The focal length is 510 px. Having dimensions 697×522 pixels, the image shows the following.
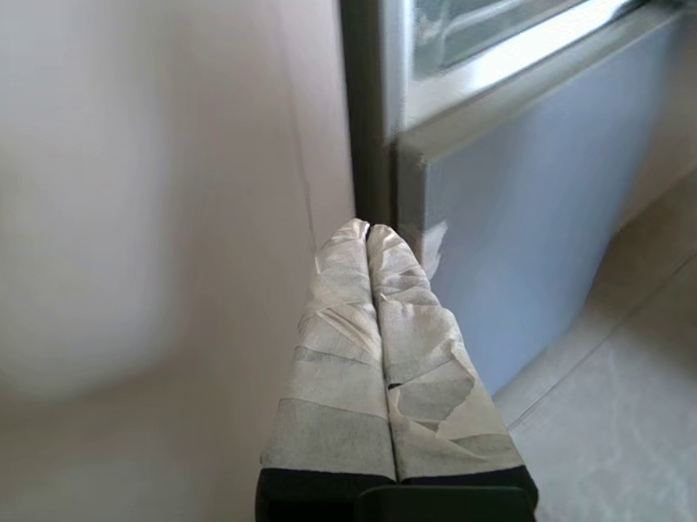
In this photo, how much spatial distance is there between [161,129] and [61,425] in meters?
0.323

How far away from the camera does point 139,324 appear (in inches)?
20.19

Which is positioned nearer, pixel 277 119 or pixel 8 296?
pixel 8 296

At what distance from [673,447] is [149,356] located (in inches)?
45.00

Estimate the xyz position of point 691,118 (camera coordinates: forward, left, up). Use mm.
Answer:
(1449, -931, 388)

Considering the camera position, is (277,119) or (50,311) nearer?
(50,311)

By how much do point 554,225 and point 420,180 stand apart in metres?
0.422

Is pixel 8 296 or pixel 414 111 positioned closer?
pixel 8 296

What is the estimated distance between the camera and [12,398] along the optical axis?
45.7 centimetres

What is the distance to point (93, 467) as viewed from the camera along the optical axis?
572 millimetres

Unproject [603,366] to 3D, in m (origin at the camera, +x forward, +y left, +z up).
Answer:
(1.296, -0.625, -0.259)

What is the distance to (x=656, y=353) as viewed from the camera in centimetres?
131.3

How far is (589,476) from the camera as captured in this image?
1.110 meters

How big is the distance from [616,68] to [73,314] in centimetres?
78.1

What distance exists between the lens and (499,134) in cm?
63.2

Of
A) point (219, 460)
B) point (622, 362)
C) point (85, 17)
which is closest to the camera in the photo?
point (85, 17)

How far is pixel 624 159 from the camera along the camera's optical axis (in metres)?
0.965

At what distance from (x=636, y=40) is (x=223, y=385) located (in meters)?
0.771

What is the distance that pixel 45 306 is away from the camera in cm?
43.4

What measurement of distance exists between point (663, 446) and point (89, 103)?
4.217ft

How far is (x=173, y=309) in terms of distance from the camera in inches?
20.98

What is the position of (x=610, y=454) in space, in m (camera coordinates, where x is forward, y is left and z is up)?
(1.141, -0.569, -0.422)

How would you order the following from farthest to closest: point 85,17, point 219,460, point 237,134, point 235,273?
1. point 219,460
2. point 235,273
3. point 237,134
4. point 85,17
